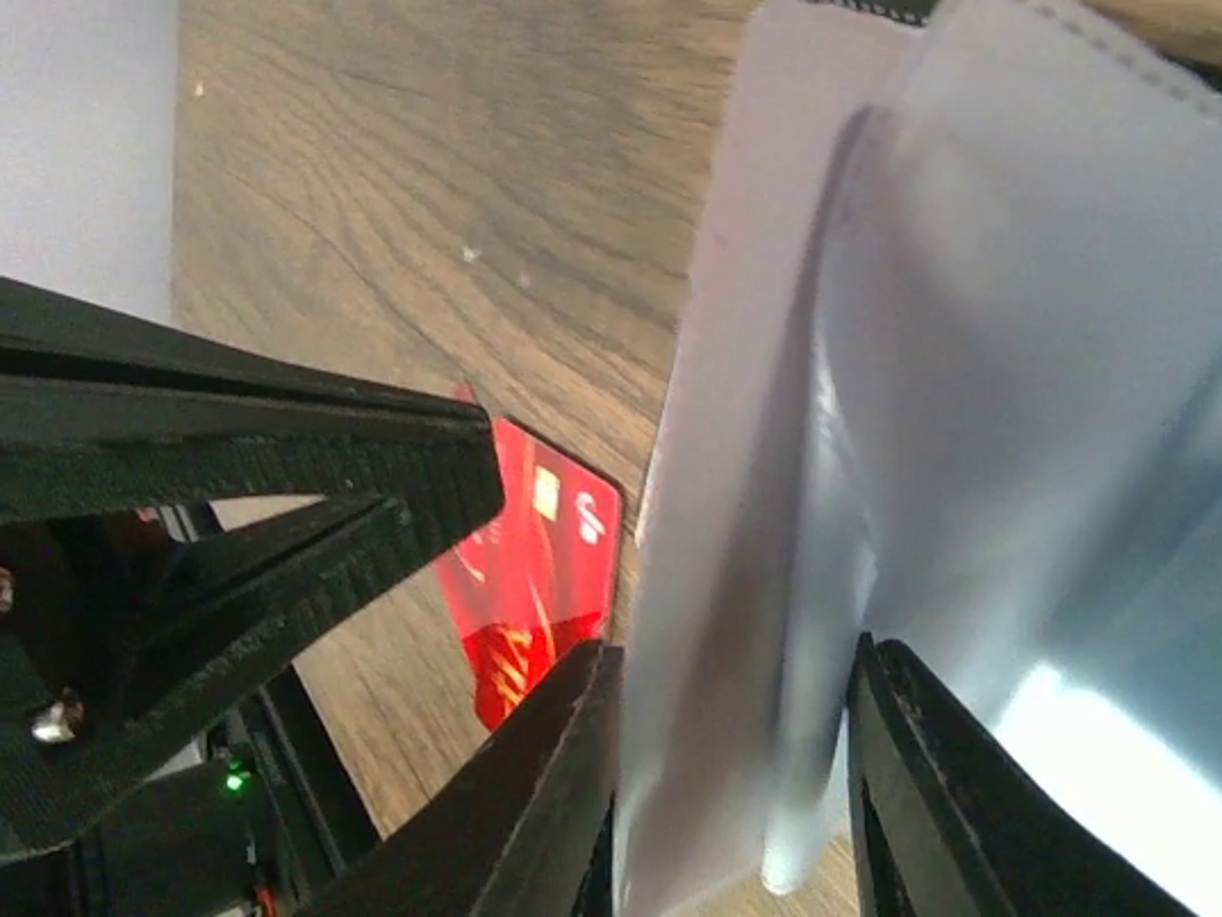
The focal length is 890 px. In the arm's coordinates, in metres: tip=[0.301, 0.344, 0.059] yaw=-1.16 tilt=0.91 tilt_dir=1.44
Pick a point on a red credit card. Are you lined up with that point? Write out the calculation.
Red credit card: pixel (529, 581)
Spot straight below the gripper: (795, 672)
Offset right in the image ≈ -0.123 m
Offset up in the image ≈ -0.019 m, after correcting for the viewing angle (in raw pixels, the point is above the landing spot)
Image right, in the arm's axes = (cos(yaw), sin(yaw)) = (cos(-1.16), sin(-1.16)) = (0.399, -0.917)
Image up, in the arm's axes = (-sin(yaw), cos(yaw)) = (0.917, 0.399)
Move = offset right × image right + offset up × image up = -0.123 × (0.399, -0.917) + (-0.019) × (0.917, 0.399) = (-0.067, 0.105) m
New position = tip + move = (0.301, 0.344) + (-0.067, 0.105) = (0.234, 0.449) m
Length of the move = √((-0.067)² + 0.105²) = 0.125 m
Lined up (within 0.02 m)? 0.125 ≥ 0.02, so no
